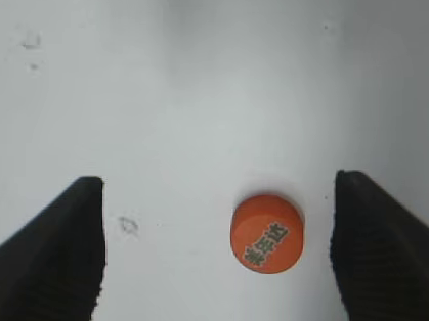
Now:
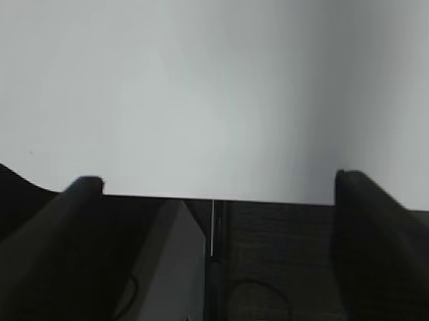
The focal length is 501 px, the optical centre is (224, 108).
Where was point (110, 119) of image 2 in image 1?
out of view
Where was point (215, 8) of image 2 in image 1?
out of view
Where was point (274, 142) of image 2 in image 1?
out of view
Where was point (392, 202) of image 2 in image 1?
on the gripper
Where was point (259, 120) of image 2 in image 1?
out of view
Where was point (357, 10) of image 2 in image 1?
out of view
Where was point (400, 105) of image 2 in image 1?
out of view
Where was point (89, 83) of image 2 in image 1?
out of view
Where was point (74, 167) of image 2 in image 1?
out of view
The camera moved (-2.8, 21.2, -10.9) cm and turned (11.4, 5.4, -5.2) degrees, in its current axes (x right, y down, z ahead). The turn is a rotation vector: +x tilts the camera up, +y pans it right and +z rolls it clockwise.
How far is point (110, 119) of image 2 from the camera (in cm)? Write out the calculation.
In image 1: out of view, so can't triangulate
Depth by eye ~ 33.0 cm
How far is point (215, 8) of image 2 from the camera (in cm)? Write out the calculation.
In image 1: out of view, so can't triangulate
Depth by eye ~ 31.5 cm
